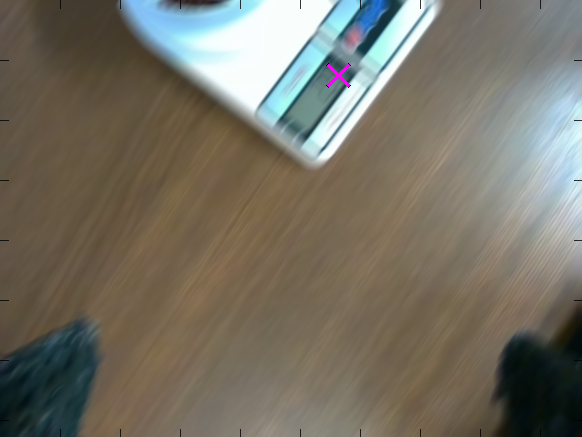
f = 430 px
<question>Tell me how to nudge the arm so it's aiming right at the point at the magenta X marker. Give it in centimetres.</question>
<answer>2.4 cm to the right / 1.6 cm up.</answer>
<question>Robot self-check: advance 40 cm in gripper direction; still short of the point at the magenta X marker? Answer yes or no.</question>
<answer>No.</answer>
